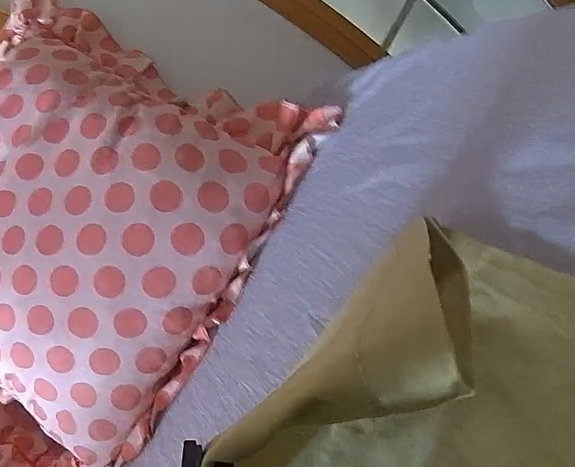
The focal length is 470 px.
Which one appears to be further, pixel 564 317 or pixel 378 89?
pixel 378 89

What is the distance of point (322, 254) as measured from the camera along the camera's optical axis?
341 millimetres

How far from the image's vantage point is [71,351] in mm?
397

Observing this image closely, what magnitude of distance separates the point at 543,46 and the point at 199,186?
0.31 metres

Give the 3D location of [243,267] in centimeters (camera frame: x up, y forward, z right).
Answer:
(-3.0, 42.4, -4.0)

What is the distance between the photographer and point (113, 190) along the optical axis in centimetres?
40.4

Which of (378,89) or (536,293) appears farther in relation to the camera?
(378,89)

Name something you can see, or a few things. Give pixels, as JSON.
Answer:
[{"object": "pant leg", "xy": [361, 373]}]

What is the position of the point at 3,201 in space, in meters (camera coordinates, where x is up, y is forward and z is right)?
(0.042, 0.381, -0.260)

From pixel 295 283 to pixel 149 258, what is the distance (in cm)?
13.9

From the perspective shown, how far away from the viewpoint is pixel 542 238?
185 mm

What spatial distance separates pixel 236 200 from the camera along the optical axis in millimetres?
425

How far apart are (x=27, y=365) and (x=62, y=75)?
0.30m

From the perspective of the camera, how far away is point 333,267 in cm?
31.8

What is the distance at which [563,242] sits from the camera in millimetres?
173

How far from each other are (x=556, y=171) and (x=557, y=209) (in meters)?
0.02

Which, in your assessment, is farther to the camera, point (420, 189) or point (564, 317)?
point (420, 189)

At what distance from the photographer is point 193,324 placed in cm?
41.7
